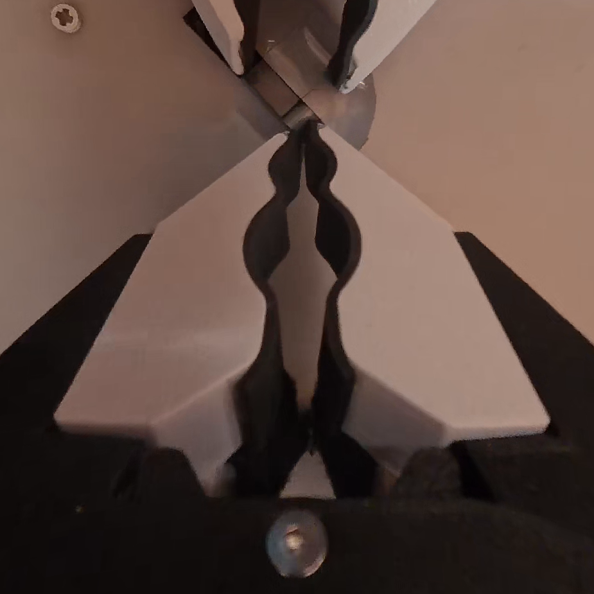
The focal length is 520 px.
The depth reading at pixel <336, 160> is 11cm.
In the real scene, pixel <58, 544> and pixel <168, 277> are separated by 4cm, point to point.
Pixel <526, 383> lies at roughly 7cm from the camera.
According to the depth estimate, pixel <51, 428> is 7cm from the camera.
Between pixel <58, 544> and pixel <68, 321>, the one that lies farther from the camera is pixel <68, 321>.
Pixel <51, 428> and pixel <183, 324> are 2cm apart.
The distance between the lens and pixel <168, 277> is 9cm.
